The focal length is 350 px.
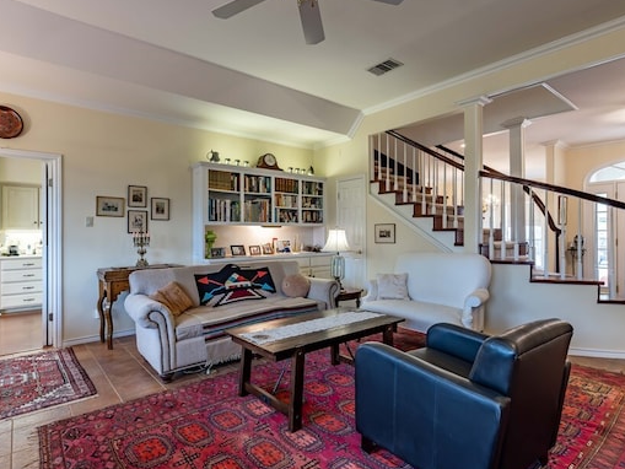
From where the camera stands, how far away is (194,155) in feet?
15.6

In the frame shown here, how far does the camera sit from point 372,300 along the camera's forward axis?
4.00 metres

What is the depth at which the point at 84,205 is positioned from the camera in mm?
3894

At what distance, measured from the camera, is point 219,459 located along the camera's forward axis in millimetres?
1864

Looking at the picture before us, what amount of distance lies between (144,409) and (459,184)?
619cm

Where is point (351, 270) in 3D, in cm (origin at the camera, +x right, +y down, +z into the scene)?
(61, 56, 551)

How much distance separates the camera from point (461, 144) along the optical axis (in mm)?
6660

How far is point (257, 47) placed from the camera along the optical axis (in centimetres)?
324

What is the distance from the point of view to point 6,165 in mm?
5361

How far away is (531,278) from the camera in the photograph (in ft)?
12.0

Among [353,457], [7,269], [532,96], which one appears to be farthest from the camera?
[7,269]

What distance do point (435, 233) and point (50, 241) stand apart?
4.38m

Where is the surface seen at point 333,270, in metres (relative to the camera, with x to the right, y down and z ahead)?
(0.28, 0.49, 4.73)

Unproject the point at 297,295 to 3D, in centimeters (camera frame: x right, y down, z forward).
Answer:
(-17, 69, 402)

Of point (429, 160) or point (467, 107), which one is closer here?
point (467, 107)

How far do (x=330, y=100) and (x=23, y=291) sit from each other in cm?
538

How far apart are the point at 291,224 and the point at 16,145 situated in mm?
3433

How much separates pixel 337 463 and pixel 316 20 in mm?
2521

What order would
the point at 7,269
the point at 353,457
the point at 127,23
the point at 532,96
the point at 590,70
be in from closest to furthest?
1. the point at 353,457
2. the point at 127,23
3. the point at 590,70
4. the point at 532,96
5. the point at 7,269

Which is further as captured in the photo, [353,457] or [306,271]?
[306,271]

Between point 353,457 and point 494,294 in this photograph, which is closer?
point 353,457

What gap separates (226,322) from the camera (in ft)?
10.3

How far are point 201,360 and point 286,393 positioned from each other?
0.84m
